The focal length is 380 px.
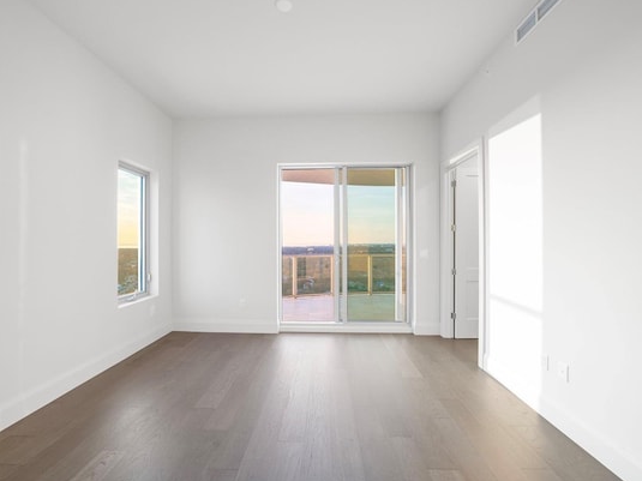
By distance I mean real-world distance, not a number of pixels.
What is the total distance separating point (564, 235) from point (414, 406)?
1.59 metres

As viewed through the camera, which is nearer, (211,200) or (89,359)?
(89,359)

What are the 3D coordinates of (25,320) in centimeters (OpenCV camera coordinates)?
(-208, 57, 256)

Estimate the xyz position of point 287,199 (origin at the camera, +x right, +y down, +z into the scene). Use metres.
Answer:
(-0.49, -0.59, 5.40)

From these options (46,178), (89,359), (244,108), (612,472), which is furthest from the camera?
(244,108)

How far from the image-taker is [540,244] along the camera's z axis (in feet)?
9.08

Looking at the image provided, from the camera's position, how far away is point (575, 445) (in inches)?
91.5

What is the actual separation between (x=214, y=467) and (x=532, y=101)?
3.21 meters

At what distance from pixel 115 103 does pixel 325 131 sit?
257cm

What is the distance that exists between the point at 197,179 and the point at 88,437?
3583 millimetres

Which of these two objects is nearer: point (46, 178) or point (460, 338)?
point (46, 178)

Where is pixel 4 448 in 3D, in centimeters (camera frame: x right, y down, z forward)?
(-188, 123, 215)

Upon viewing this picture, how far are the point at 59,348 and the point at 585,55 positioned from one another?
4166 mm

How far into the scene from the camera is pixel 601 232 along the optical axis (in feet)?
7.11

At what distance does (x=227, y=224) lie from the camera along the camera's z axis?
5.17 m

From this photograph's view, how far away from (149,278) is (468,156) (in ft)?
13.6

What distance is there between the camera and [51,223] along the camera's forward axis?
2800 millimetres

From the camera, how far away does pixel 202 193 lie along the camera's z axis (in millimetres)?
5189

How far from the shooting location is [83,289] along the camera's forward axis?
10.5ft

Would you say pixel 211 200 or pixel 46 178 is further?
pixel 211 200

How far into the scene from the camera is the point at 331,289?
5.37 meters

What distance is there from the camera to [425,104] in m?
4.80

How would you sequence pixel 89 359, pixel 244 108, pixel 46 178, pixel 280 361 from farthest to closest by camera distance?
pixel 244 108
pixel 280 361
pixel 89 359
pixel 46 178
